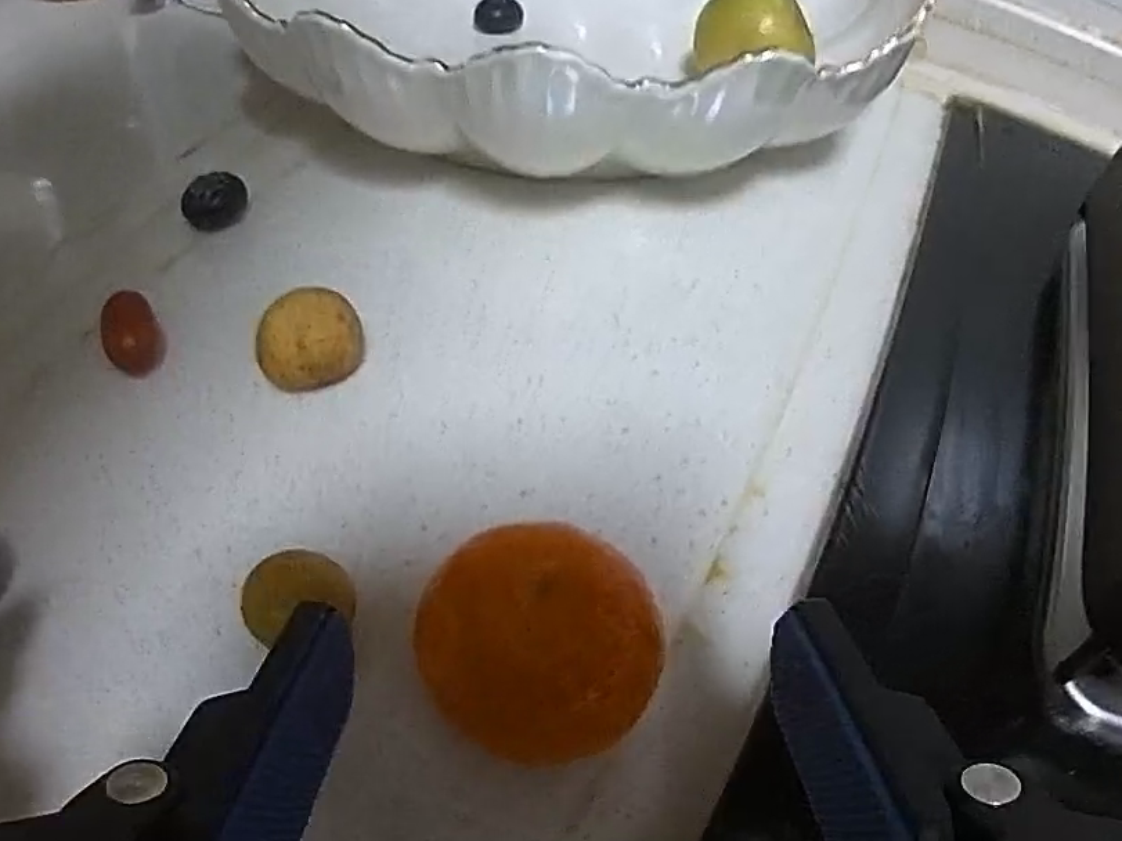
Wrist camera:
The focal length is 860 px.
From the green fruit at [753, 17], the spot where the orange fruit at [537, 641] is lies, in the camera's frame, 3.0 in left, 7.0 in down and 6.1 in back.
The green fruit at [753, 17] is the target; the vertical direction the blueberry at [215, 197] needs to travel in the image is up.
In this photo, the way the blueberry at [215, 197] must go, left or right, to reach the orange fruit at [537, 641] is right.
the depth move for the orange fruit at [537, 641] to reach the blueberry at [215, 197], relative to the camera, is farther
